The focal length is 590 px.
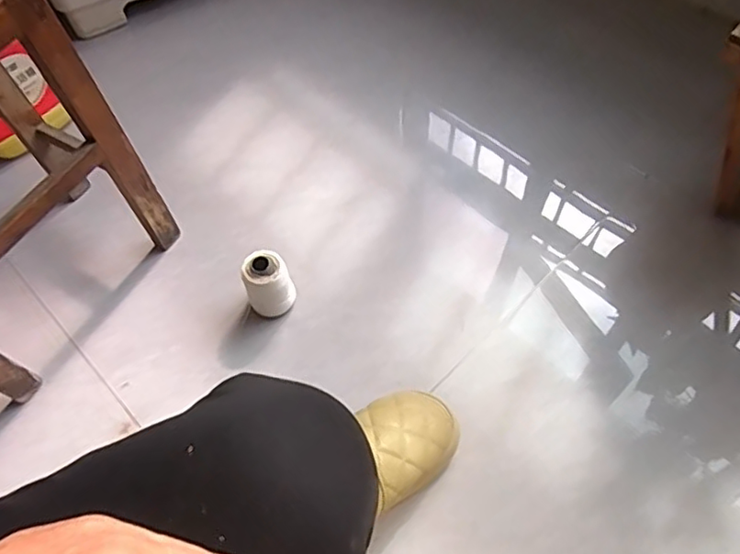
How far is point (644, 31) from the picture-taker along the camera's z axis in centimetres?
120.8

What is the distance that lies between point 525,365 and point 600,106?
70.3cm

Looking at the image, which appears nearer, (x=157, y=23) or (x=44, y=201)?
(x=44, y=201)

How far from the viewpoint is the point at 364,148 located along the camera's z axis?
3.385 feet

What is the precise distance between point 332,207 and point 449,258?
21.1 centimetres

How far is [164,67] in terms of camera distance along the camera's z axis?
116.5cm

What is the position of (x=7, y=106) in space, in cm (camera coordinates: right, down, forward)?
(-50.5, -23.7, 81.7)

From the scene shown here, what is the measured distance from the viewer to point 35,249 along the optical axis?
36.91 inches

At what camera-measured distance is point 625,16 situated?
48.05 inches

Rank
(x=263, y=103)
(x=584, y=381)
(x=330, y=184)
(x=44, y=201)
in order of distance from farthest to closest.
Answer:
(x=263, y=103) → (x=330, y=184) → (x=584, y=381) → (x=44, y=201)

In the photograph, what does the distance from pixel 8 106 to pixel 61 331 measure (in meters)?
0.324

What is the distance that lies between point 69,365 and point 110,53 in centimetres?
67.9

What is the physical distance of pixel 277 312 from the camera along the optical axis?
82.5 centimetres

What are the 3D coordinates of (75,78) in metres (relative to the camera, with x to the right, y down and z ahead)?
(-0.327, -0.221, 0.652)

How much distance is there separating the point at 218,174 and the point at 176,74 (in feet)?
0.938

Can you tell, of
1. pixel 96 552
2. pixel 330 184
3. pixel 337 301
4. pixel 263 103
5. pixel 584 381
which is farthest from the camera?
pixel 263 103

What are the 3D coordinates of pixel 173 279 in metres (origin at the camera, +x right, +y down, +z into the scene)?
(-0.298, 0.003, 0.890)

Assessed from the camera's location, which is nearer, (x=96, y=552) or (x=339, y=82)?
(x=96, y=552)

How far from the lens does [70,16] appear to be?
1179mm

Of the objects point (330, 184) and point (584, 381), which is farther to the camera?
point (330, 184)

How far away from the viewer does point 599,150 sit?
4.040ft

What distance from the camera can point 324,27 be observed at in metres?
1.281

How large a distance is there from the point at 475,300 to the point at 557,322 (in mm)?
118
